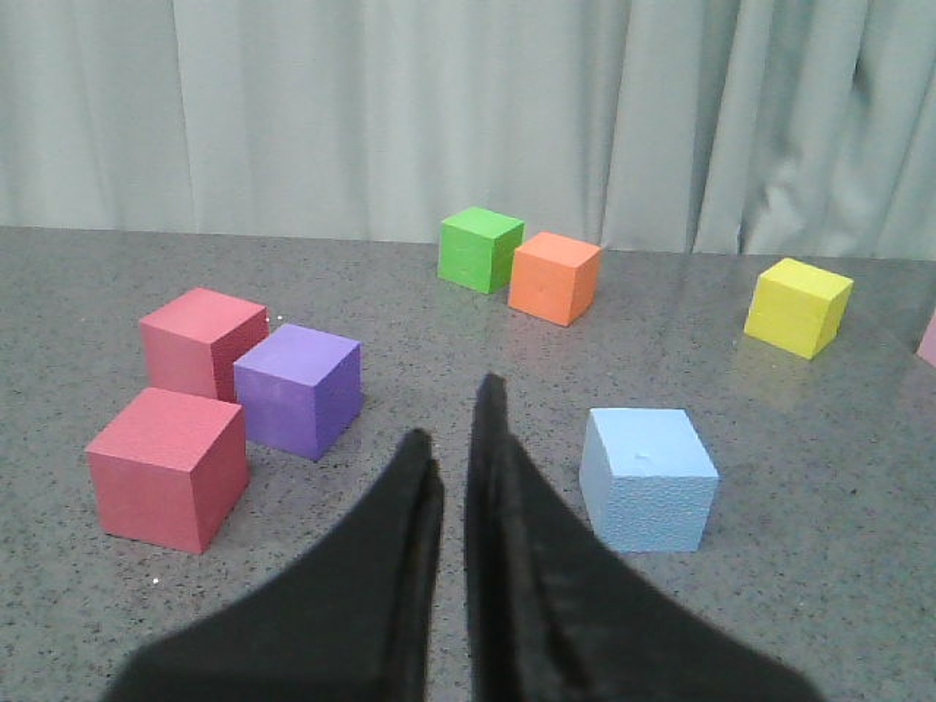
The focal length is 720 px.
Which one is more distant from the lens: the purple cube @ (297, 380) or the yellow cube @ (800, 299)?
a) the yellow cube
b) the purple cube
a
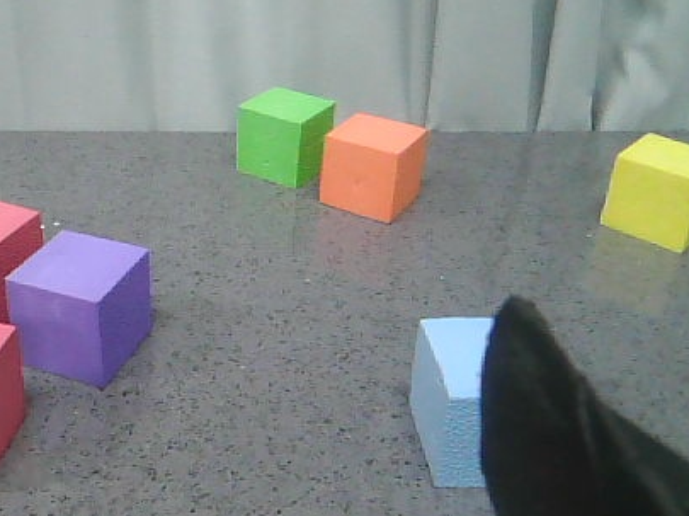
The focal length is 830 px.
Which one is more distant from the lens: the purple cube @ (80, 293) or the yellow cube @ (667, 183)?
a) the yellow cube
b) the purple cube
a
